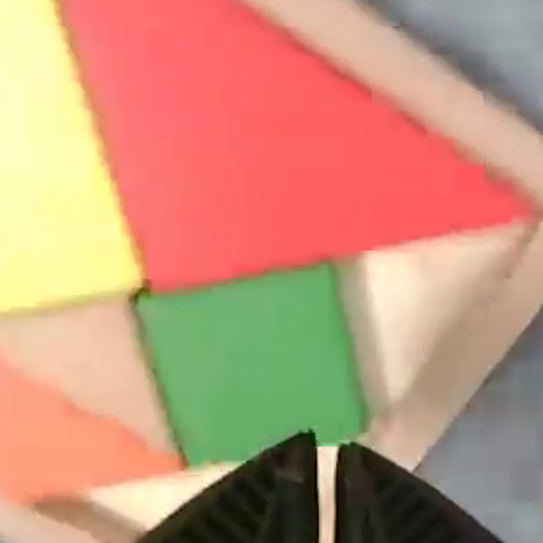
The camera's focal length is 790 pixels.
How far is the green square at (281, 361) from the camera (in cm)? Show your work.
Actual size ≈ 3.7 cm
Edge pixels: (156, 382), (354, 349)
Apparent size = sqrt((354 - 156)^2 + (382 - 349)^2) = 201 px
Depth = focal length * actual size / apparent size = 790 * 3.7 / 201 = 14.5 cm
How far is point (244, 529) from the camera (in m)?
0.103
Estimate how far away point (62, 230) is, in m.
0.132
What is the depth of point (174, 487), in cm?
15.9
